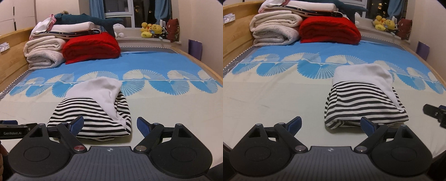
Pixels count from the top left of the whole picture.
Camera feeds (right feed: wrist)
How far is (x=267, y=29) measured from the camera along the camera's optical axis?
72.0 cm

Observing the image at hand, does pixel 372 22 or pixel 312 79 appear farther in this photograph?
pixel 372 22

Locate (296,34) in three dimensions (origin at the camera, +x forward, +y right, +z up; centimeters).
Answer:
(82.1, -34.1, 55.6)

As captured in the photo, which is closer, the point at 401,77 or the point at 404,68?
the point at 401,77

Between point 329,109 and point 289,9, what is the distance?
1040 millimetres

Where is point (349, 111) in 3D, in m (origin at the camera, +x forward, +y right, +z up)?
(0.259, 0.043, -0.047)

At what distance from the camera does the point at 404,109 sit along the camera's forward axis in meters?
0.30

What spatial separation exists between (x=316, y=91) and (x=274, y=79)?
229 mm

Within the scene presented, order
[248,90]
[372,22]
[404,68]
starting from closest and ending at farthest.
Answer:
[248,90], [404,68], [372,22]

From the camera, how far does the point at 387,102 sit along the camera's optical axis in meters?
0.28

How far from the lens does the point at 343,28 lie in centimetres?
77.2

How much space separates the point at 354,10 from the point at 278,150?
1174 millimetres

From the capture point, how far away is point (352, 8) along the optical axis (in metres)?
0.77

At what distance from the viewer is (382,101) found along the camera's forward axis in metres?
0.28

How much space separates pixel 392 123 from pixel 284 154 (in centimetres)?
30.4

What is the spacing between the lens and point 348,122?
0.26 metres

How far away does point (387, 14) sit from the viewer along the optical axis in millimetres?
1407
